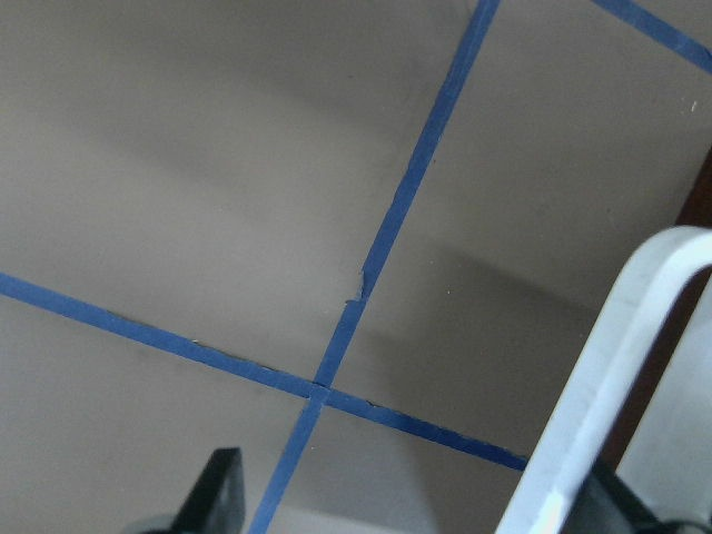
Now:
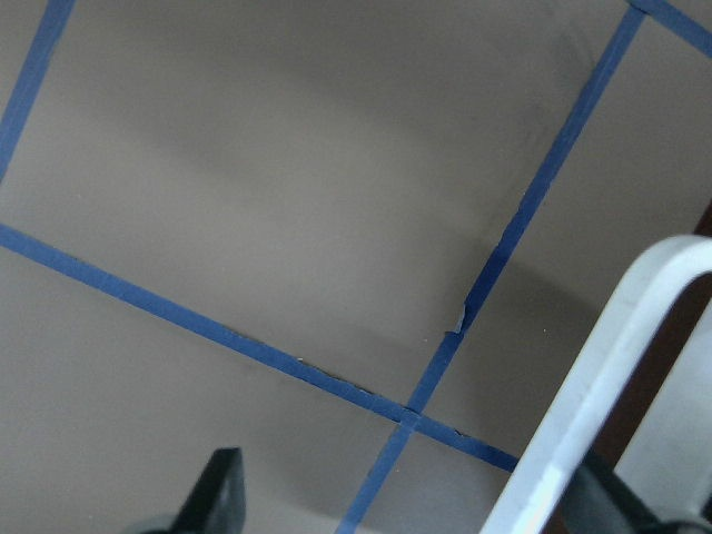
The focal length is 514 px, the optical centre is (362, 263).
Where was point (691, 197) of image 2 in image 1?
[584, 145]
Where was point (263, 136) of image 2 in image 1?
[128, 109]
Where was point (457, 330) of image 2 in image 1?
[358, 299]
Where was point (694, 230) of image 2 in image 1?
[591, 179]
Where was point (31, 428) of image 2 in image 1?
out of view
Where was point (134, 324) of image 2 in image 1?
[13, 317]
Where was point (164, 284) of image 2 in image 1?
[40, 272]
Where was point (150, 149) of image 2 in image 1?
[9, 131]
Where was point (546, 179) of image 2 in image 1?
[433, 136]
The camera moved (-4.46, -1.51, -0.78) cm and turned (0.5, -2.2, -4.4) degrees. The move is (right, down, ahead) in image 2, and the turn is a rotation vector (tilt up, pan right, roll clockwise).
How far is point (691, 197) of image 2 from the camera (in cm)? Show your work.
Same point in image 1: (584, 145)
Lens distortion: small
Corrected for the turn = (584, 145) rotated by (-0.5, 2.2, 4.4) degrees = (616, 166)
Disparity in x = 616 - 691 = -75 px
Pixels from centre = 616 - 362 = 254 px
Depth = (focal length * move right - pixels from centre * move ahead) / disparity = (514 * (-4.46) - 254 * (-0.78)) / (-75) = (-2292.44 - (-198.12)) / (-75) = -2094.32 / (-75) = 27.9 cm
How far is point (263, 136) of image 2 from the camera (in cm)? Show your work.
Same point in image 1: (128, 109)
Lens distortion: small
Corrected for the turn = (128, 109) rotated by (-0.5, 2.2, 4.4) degrees = (164, 100)
Disparity in x = 164 - 263 = -99 px
Pixels from centre = 164 - 362 = -198 px
Depth = (focal length * move right - pixels from centre * move ahead) / disparity = (514 * (-4.46) - (-198) * (-0.78)) / (-99) = (-2292.44 - 154.44) / (-99) = -2446.88 / (-99) = 24.7 cm
